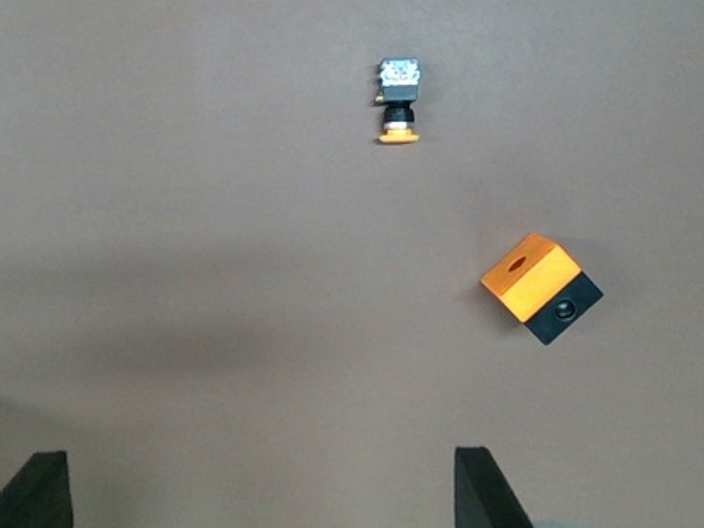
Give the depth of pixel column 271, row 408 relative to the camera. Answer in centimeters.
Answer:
Estimated at 69.6 cm.
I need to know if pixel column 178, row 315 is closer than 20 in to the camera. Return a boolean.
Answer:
False
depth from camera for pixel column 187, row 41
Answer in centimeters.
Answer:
61.7 cm, roughly.
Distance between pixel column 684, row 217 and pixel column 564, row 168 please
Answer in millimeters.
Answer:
Straight line: 133 mm.
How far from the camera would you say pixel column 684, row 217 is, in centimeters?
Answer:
About 67.8 cm.
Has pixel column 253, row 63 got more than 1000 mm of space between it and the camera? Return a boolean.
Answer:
False
